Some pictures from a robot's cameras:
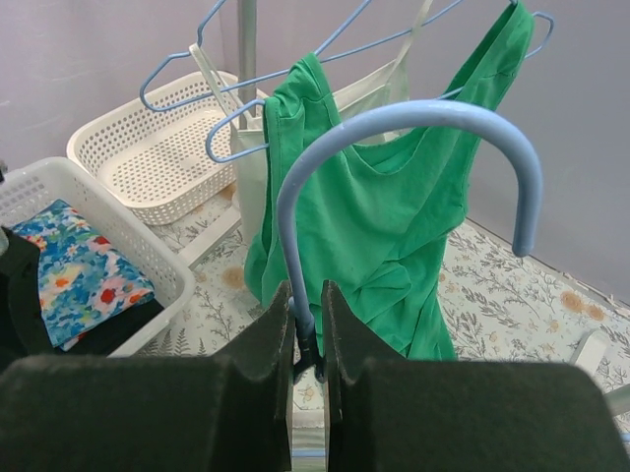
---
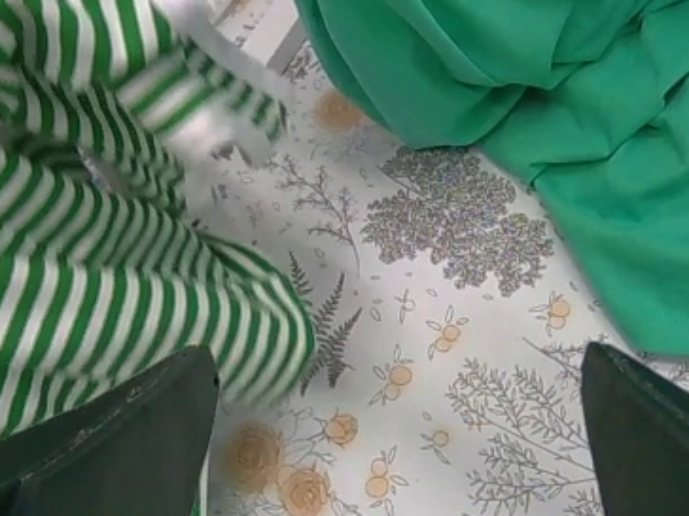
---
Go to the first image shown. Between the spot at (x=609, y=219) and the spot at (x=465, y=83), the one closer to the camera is the spot at (x=465, y=83).
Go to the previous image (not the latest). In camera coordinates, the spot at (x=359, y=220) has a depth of 47.6 centimetres.
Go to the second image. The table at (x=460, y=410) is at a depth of 38.9 centimetres.
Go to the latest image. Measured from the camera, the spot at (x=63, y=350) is 26.1 centimetres away.
